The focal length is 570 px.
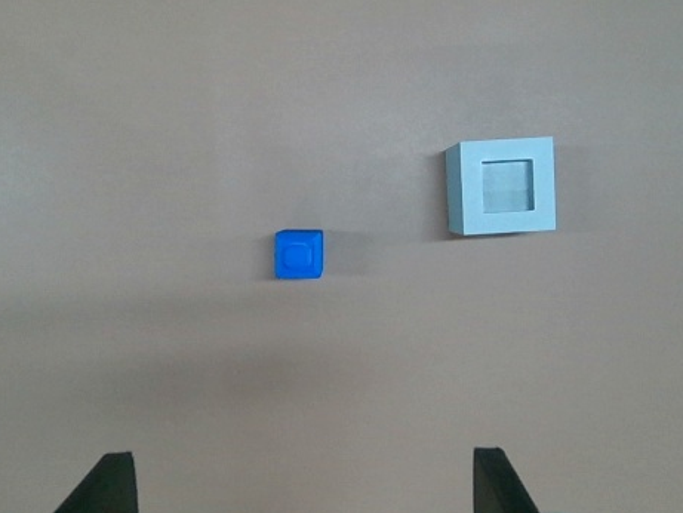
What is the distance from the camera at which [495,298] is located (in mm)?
630

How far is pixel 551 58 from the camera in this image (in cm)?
60.8

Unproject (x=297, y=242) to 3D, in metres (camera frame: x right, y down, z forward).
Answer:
(-0.043, -0.014, 0.553)

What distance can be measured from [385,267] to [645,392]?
0.324m

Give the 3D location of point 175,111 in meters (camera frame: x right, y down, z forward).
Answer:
(-0.179, -0.157, 0.616)

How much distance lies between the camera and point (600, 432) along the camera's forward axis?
0.639m

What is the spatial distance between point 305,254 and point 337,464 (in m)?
0.256

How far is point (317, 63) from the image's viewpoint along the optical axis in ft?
2.004

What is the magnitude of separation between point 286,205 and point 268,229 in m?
0.032

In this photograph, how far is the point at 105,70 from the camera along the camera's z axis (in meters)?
0.612

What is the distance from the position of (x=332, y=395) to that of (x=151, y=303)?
0.738ft

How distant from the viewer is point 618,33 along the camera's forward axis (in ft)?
1.985

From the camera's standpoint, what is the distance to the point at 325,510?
649mm

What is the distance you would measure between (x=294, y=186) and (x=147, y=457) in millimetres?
347

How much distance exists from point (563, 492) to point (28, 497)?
608 mm

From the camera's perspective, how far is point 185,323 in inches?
24.97

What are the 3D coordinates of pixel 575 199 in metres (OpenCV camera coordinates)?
(0.256, -0.063, 0.620)

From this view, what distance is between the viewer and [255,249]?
0.628 meters
